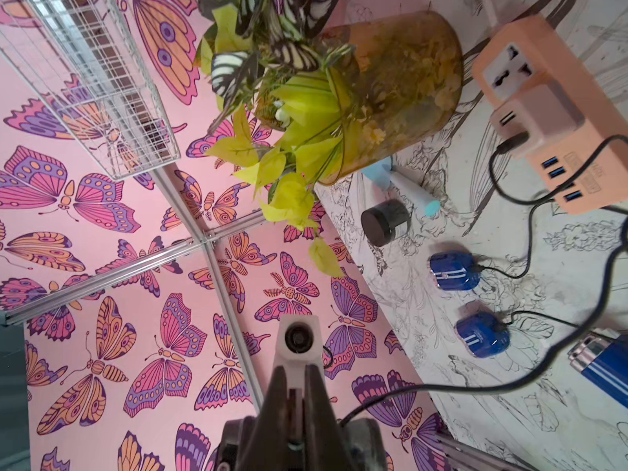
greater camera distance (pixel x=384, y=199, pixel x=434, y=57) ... pixel x=384, y=199
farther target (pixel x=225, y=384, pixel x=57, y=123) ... pixel x=225, y=384
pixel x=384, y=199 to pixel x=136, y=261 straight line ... 74.1 centimeters
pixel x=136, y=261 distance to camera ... 77.7 centimeters
